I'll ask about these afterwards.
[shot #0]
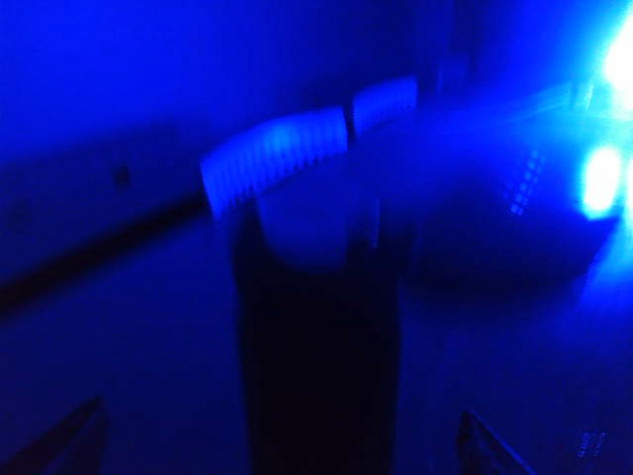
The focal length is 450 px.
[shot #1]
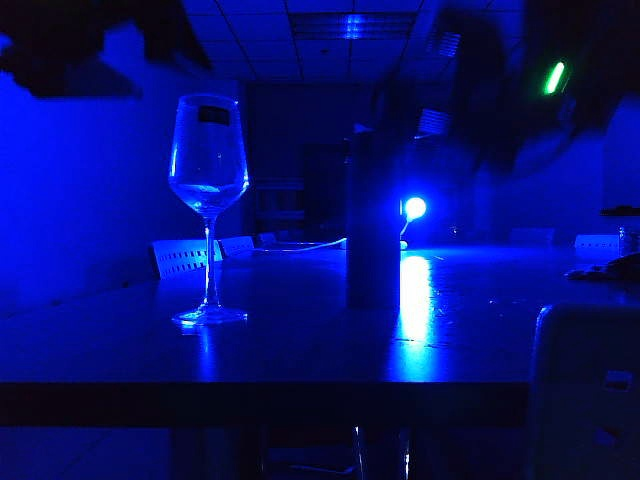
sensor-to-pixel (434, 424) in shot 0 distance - 32.8 cm.
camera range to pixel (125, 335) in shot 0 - 43.7 cm.
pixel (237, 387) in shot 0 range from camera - 36.8 cm.
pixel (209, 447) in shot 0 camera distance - 31.6 cm.
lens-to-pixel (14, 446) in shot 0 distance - 32.1 cm.
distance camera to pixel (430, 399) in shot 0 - 35.0 cm.
